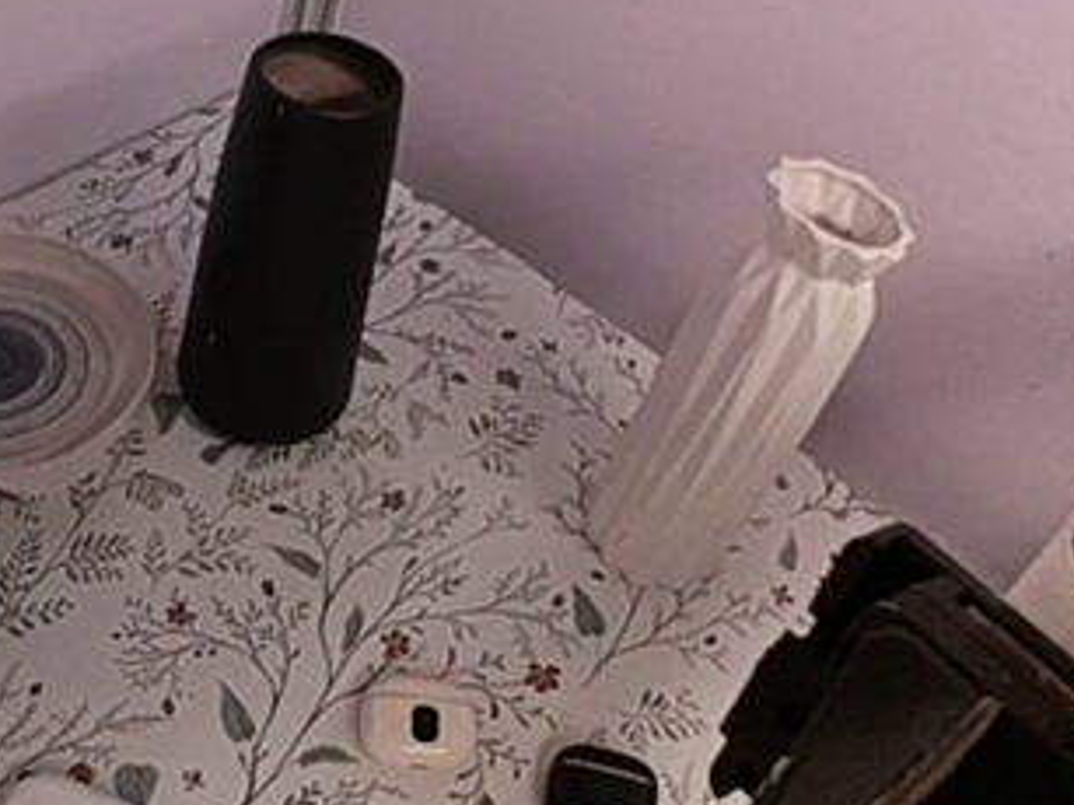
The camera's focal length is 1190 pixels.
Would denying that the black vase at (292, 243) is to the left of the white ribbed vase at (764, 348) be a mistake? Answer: yes
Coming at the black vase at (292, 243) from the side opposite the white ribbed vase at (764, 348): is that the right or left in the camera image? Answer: left
